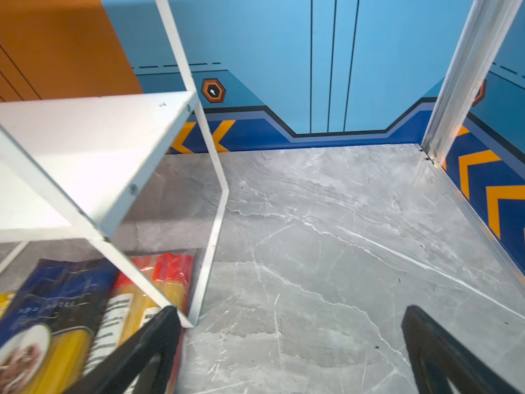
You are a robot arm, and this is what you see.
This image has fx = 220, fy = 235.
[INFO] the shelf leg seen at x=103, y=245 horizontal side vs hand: Left.
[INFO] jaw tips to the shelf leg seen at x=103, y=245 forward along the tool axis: 4.6cm.
